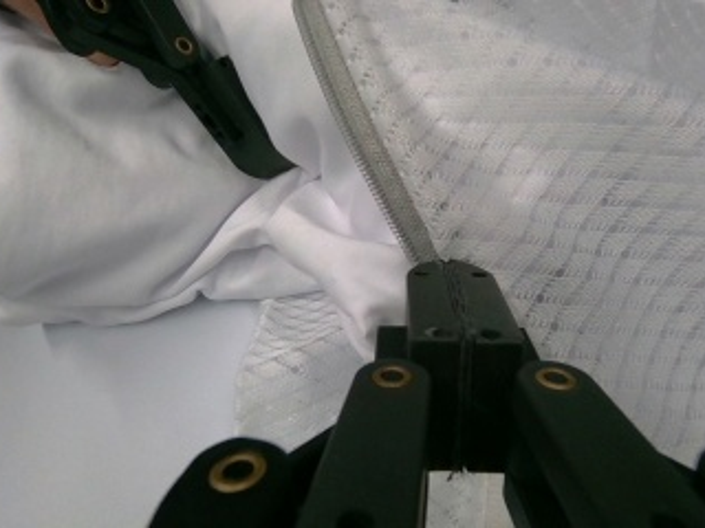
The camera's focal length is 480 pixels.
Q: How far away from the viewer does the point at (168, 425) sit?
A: about 6.2in
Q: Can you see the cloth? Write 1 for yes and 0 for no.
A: 1
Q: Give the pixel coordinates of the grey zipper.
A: (362, 133)
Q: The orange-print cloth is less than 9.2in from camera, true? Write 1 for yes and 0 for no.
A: No orange-print cloth in view, so I can't say.
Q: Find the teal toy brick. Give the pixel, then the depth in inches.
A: There isn't a teal toy brick in this view.
